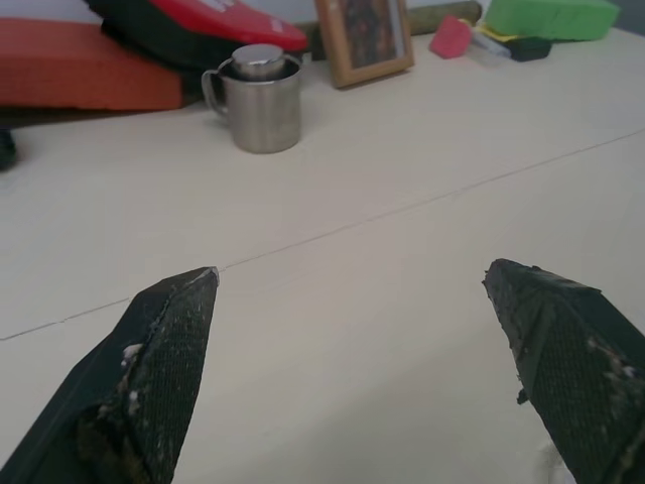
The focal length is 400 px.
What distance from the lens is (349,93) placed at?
0.491 m

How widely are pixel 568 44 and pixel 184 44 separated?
573 mm

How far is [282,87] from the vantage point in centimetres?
34.9

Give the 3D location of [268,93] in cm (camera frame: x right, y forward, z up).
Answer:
(-4.7, 34.6, 13.2)

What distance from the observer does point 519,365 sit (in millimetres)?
88

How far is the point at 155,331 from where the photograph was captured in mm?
67

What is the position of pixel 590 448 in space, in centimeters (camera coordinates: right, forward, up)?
(4.5, 6.5, -3.4)

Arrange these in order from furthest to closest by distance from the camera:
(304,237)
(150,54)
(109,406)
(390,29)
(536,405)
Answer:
(390,29)
(150,54)
(304,237)
(536,405)
(109,406)

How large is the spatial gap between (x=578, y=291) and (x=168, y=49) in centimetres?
40.0

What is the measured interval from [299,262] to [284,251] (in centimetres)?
1.8

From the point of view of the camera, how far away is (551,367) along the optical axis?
75 millimetres

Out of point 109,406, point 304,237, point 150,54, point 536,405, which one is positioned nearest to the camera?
point 109,406

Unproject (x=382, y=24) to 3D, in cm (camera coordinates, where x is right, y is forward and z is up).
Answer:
(7.4, 48.4, 27.1)

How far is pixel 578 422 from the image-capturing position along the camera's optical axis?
68 mm

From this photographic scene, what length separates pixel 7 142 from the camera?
0.367 metres

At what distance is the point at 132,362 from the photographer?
0.061m

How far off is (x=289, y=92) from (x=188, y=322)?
1.034 ft

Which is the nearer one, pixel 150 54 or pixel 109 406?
pixel 109 406

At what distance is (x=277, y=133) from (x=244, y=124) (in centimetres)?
3.2

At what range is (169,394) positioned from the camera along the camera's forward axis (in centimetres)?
7.0

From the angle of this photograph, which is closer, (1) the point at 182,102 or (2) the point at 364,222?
(2) the point at 364,222

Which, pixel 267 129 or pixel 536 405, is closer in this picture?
pixel 536 405

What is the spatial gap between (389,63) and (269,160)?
0.234 meters
